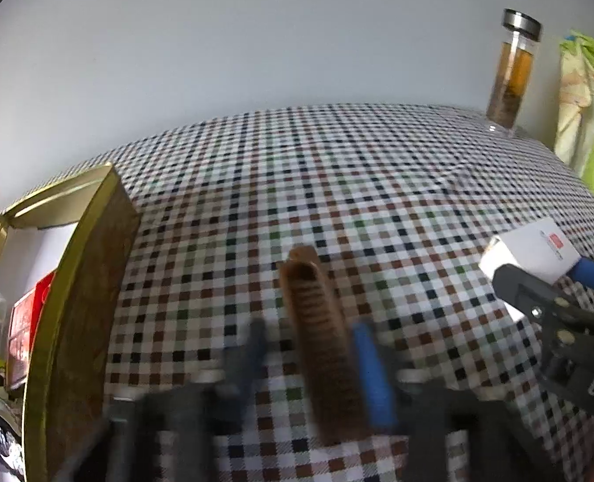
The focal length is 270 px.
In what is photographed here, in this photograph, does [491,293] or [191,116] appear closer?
[491,293]

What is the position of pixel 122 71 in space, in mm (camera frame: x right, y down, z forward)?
(-223, -219, 234)

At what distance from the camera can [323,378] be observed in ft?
0.326

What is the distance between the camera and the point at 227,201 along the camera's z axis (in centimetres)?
19.1

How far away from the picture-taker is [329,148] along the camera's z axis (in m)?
0.237

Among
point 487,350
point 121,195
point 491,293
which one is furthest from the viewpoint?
point 121,195

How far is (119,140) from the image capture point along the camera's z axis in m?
0.298

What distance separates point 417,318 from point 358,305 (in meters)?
0.032

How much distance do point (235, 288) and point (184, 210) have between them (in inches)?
3.33

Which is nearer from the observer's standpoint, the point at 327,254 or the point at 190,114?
the point at 327,254

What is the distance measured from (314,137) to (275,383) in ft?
0.739

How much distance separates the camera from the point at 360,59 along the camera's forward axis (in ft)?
0.954

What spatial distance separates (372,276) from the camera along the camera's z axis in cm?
14.1

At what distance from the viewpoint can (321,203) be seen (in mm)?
184

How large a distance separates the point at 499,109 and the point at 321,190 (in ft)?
1.115

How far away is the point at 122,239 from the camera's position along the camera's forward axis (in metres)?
0.153

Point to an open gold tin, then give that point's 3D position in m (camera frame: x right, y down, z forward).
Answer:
(90, 292), at (-0.111, 0.025, 0.110)

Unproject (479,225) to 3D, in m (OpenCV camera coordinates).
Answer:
(0.136, -0.014, 0.166)

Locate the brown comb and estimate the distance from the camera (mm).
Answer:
[318, 309], 118 mm
